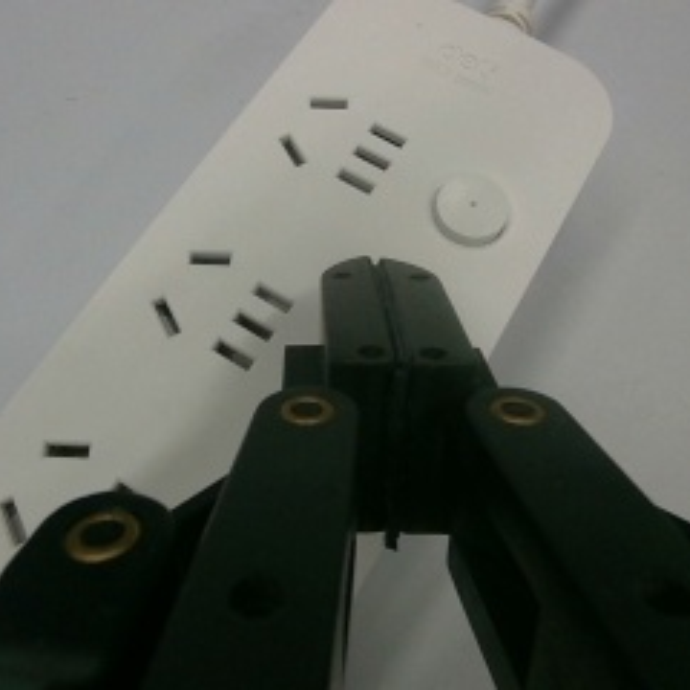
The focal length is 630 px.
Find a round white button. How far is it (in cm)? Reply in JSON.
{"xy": [470, 211], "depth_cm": 12.2}
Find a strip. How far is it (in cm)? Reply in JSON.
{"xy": [268, 303], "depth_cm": 11.7}
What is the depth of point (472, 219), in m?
0.121
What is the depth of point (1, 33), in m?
0.177
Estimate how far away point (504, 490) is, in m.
0.067
